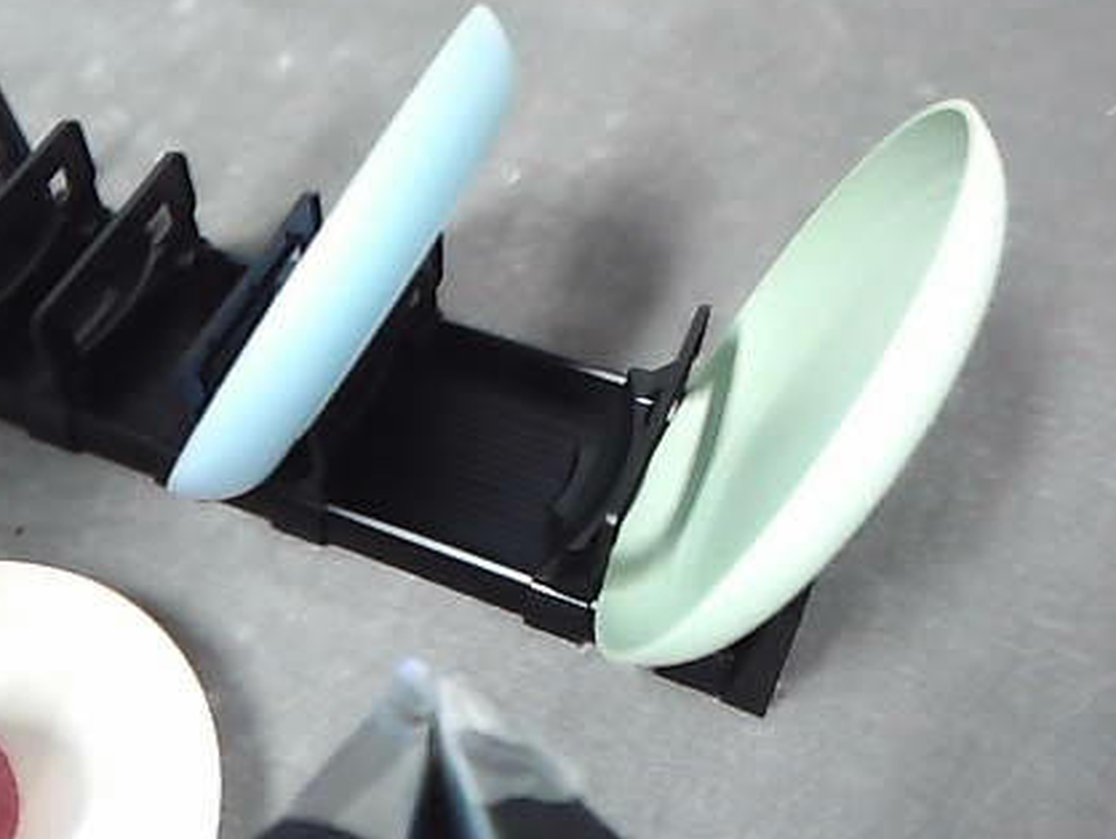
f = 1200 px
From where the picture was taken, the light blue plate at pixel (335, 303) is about 33 centimetres away.
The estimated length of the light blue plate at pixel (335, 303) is 17 centimetres.
